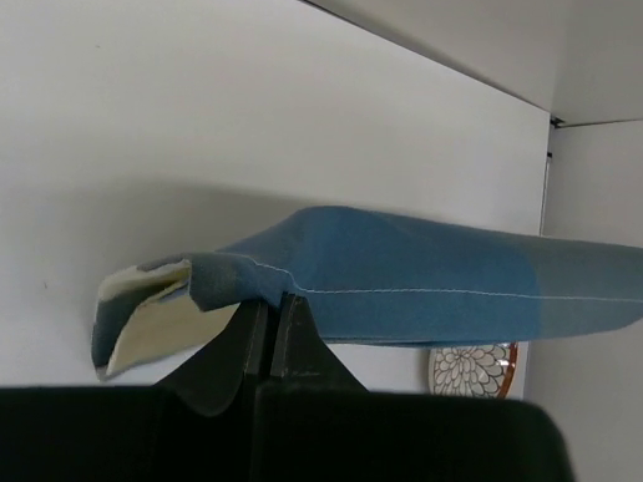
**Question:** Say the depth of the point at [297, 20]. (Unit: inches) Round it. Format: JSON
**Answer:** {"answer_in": 20}

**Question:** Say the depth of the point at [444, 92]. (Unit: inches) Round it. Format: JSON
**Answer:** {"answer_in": 27}

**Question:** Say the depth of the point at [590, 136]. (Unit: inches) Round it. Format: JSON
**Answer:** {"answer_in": 35}

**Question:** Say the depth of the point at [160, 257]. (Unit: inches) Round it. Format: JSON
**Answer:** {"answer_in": 17}

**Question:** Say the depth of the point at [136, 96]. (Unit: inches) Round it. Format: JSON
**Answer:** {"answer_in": 16}

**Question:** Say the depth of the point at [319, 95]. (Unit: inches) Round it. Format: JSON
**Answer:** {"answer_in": 21}

